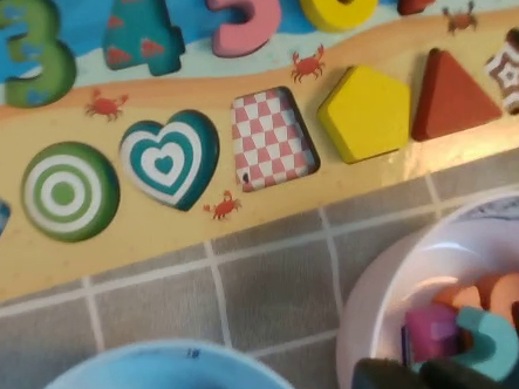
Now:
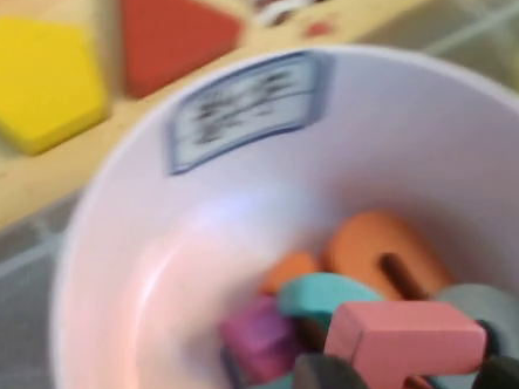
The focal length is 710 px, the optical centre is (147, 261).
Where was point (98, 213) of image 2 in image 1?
[415, 249]
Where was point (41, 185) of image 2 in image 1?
[345, 188]
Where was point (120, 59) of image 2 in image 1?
[417, 113]
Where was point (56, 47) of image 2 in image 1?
[388, 99]
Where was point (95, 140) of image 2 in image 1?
[386, 166]
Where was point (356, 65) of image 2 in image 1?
out of view
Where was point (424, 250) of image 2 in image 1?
out of view
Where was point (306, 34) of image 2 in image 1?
out of view
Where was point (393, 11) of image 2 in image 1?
out of view
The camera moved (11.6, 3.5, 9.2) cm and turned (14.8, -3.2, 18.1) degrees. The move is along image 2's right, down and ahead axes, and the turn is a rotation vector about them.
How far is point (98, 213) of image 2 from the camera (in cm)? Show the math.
In image 1: (415, 249)
Lens distortion: small
Without the rotation = (415, 249) rotated by (-14.8, 3.2, -18.1) degrees = (477, 341)
Shift in x = 477 - 98 = 379 px
Pixels from centre = 477 - 147 = 330 px
Depth = (focal length * move right - pixels from centre * move ahead) / shift = (710 * 11.6 - 330 * 9.2) / 379 = (8236 - 3036) / 379 = 5200 / 379 = 13.7 cm
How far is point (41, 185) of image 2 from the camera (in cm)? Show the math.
In image 1: (345, 188)
Lens distortion: small
Without the rotation = (345, 188) rotated by (-14.8, 3.2, -18.1) degrees = (383, 304)
Shift in x = 383 - 41 = 342 px
Pixels from centre = 383 - 147 = 236 px
Depth = (focal length * move right - pixels from centre * move ahead) / shift = (710 * 11.6 - 236 * 9.2) / 342 = (8236 - 2171.2) / 342 = 6064.8 / 342 = 17.7 cm
